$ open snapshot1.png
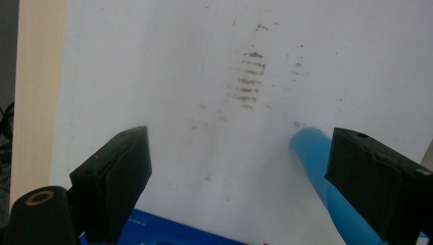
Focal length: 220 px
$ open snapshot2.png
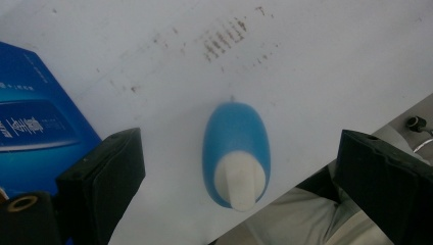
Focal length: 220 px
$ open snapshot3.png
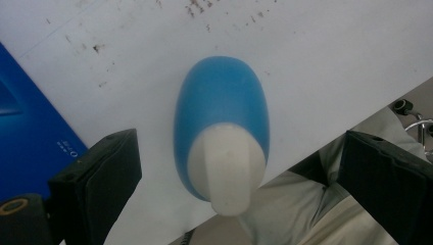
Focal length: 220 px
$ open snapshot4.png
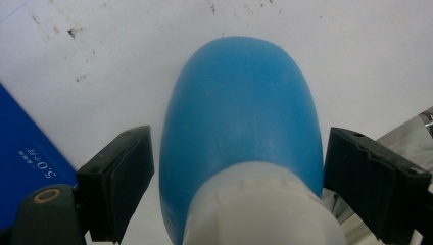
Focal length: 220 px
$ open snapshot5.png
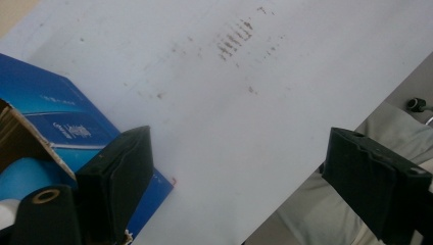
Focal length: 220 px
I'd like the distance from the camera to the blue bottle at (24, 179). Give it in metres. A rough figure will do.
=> 0.19
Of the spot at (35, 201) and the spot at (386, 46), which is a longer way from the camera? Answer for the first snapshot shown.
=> spot at (386, 46)
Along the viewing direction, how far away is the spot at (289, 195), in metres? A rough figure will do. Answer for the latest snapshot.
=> 0.35
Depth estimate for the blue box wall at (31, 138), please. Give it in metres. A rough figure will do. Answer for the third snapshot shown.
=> 0.21
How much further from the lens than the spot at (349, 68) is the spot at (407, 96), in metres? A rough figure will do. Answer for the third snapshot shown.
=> 0.64
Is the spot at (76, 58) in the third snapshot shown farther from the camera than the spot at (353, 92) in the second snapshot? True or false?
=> False.
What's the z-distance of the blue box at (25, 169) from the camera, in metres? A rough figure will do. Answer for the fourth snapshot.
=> 0.18
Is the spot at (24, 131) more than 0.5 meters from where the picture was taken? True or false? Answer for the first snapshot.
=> False.
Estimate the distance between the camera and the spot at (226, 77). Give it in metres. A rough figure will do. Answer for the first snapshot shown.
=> 0.29
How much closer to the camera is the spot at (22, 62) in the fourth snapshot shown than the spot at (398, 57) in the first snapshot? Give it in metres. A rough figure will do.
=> 0.05
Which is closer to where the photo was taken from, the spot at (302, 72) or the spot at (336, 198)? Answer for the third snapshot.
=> spot at (302, 72)
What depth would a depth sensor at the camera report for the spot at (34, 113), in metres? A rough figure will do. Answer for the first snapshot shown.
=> 0.34
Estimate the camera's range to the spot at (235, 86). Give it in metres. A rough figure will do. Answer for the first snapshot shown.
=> 0.29
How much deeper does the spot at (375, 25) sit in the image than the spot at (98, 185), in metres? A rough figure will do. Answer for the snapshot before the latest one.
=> 0.15
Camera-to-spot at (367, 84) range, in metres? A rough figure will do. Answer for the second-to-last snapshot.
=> 0.23
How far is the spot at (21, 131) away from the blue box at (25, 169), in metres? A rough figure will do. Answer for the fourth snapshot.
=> 0.04
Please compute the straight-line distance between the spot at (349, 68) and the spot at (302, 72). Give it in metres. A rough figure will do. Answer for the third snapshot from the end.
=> 0.06
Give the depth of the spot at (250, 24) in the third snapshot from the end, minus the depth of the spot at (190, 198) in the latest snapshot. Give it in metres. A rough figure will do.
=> -0.09
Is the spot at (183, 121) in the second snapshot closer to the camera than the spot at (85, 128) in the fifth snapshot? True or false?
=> False.
